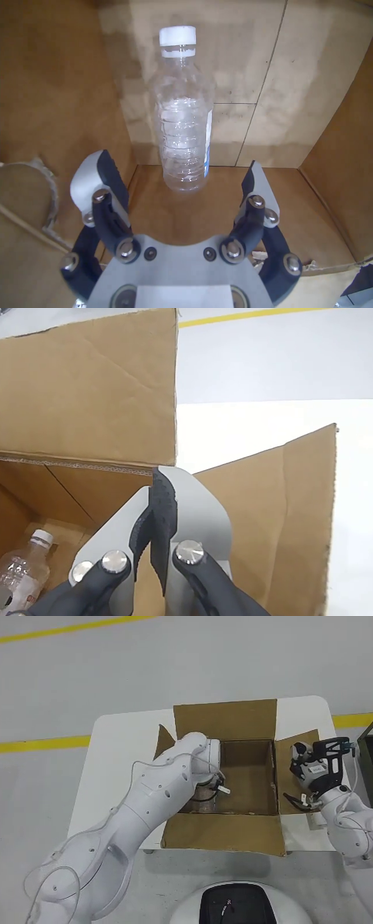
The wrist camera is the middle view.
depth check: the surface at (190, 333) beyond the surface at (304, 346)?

yep

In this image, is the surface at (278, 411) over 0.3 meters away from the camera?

yep

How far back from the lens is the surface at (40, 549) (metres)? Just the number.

0.35

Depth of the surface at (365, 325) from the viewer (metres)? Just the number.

1.70

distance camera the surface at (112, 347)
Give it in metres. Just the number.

0.22

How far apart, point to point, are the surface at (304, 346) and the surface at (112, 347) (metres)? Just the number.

1.72

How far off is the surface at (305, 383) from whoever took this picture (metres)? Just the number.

1.47

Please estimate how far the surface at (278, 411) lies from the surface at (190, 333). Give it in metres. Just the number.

1.83

